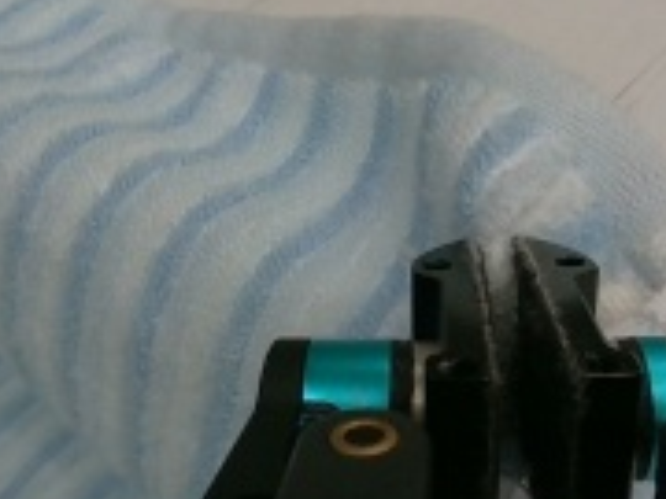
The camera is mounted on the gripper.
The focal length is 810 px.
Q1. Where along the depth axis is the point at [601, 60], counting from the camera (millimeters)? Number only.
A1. 264

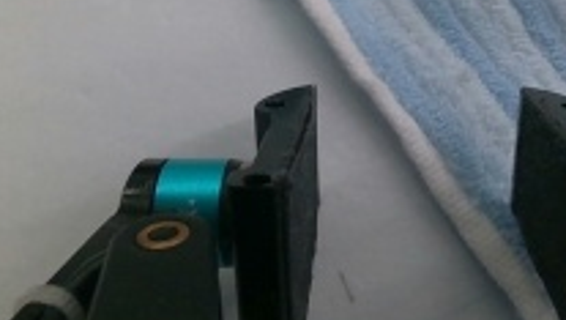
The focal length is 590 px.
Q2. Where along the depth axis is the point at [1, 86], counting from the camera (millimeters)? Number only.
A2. 115

